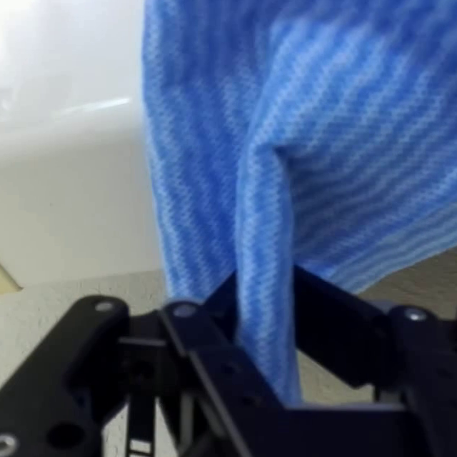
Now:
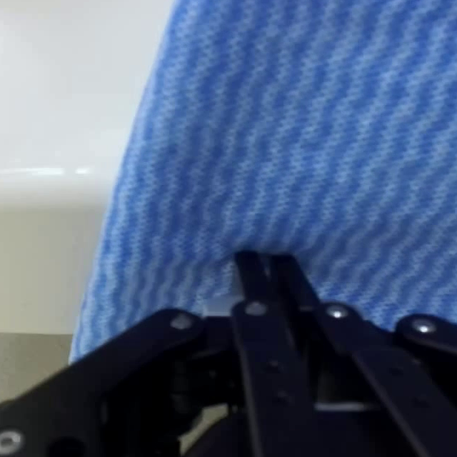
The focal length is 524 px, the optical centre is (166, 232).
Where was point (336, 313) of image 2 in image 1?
on the gripper
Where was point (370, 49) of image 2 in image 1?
out of view
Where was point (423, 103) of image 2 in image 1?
out of view
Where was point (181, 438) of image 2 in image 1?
on the gripper
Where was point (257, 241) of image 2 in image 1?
moved
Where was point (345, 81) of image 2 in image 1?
out of view
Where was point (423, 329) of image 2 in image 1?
on the gripper
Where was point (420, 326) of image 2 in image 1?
on the gripper
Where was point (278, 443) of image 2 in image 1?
on the gripper
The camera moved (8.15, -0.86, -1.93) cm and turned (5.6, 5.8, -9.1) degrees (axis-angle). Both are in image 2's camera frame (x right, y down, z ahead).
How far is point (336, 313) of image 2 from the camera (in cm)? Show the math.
In image 1: it moves with the camera, so can't triangulate
Estimated depth: about 12.6 cm
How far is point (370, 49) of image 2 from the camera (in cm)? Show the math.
In image 1: out of view, so can't triangulate
Estimated depth: about 13.7 cm
